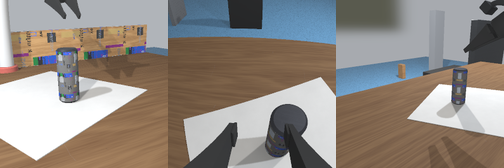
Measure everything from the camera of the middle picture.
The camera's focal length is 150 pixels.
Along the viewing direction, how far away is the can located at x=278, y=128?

0.187 m

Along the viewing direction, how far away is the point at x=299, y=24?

2.038 m

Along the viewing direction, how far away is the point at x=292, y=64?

0.459 m

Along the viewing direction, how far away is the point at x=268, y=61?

0.469 m

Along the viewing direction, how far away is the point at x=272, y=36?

1.804 m

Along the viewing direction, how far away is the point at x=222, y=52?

0.502 m

